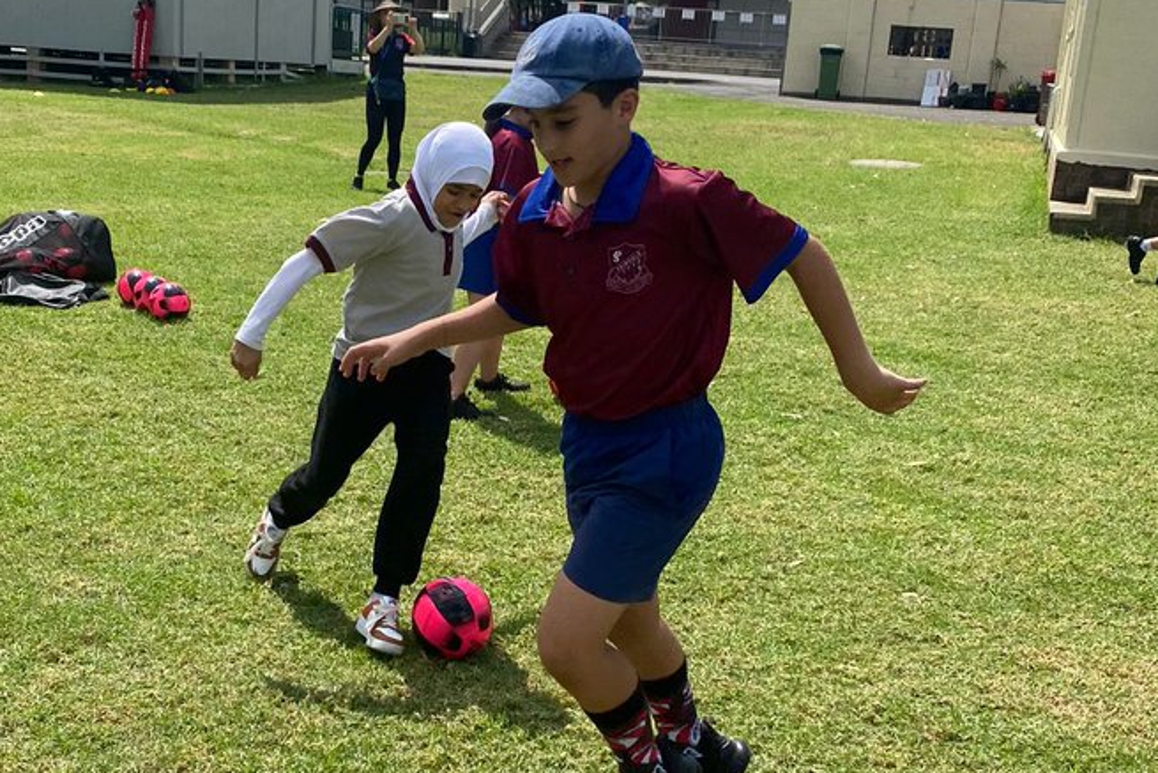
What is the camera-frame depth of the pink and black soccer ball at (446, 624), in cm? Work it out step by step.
Opposite edges: (451, 577), (451, 661)
Actual size parallel to the image plane ≈ 27.8 cm
Size in pixels = 661 - 577 = 84 px
Focal length ≈ 1420 px
Depth = focal length × actual size / size in pixels = 1420 × 27.8 / 84 = 470.0 cm
